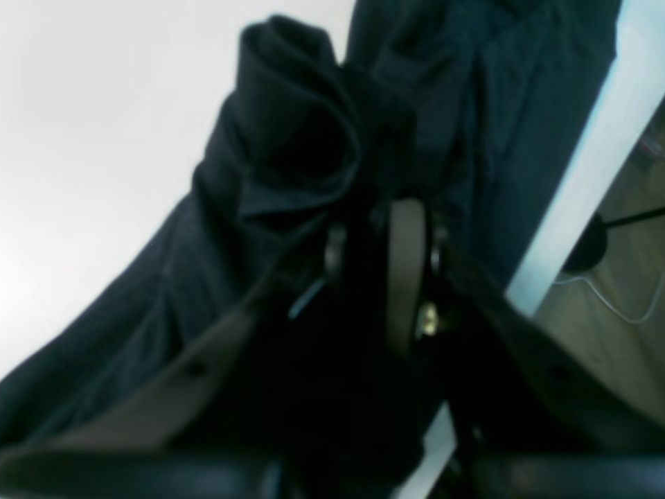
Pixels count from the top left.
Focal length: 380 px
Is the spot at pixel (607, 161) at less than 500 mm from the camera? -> yes
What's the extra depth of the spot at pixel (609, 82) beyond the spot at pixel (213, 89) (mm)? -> Roughly 32 mm.
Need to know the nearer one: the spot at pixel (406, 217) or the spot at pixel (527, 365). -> Pretty sure it's the spot at pixel (527, 365).
